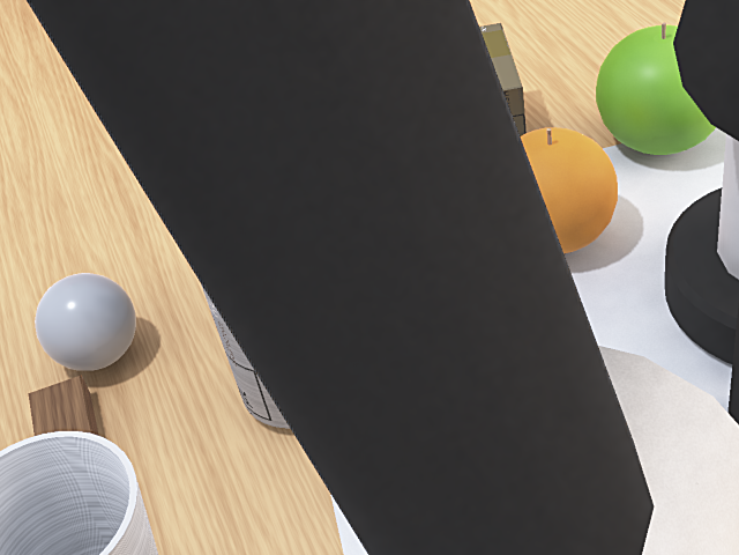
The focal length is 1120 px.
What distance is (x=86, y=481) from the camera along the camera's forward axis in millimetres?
501

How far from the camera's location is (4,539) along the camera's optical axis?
1.623 ft

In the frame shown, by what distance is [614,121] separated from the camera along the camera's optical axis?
702 millimetres

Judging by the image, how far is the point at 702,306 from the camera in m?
0.58

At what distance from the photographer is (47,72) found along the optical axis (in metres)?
0.93

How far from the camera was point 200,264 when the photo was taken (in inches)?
9.63

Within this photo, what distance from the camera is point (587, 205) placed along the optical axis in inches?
24.77

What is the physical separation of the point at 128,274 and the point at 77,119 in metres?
0.20

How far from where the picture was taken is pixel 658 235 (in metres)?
0.67

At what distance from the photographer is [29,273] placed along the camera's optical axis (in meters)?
0.74

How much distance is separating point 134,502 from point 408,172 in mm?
276

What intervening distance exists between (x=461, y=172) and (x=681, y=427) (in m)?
0.14

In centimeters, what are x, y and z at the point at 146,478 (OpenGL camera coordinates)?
(-11.9, -10.7, -60.1)

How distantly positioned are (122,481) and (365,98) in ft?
1.04

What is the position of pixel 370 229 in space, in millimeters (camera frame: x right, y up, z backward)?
(0, 10, -225)

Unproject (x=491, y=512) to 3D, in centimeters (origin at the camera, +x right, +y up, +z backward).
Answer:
(3.0, -5.7, -27.2)
